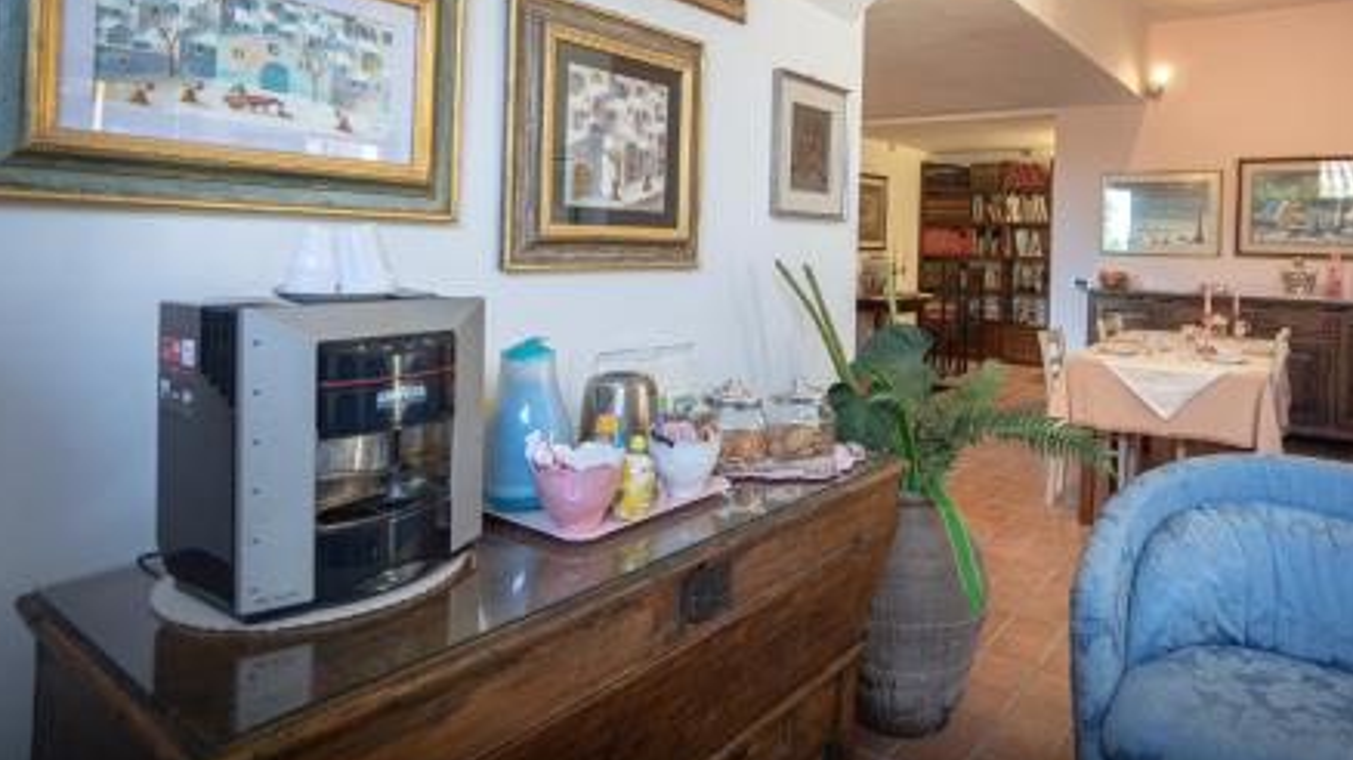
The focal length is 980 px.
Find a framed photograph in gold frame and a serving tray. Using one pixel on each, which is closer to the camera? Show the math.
Framed photograph in gold frame: at (597, 140), depth ≈ 154.0 cm
Serving tray: at (610, 520), depth ≈ 122.4 cm
Depths: 122.4 < 154.0
Answer: serving tray
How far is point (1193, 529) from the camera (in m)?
1.59
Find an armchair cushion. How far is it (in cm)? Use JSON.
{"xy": [1329, 597], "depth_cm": 151.9}
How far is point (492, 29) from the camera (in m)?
1.38
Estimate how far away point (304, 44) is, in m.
1.17
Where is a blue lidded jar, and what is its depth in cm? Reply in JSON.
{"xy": [520, 421], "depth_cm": 130.1}
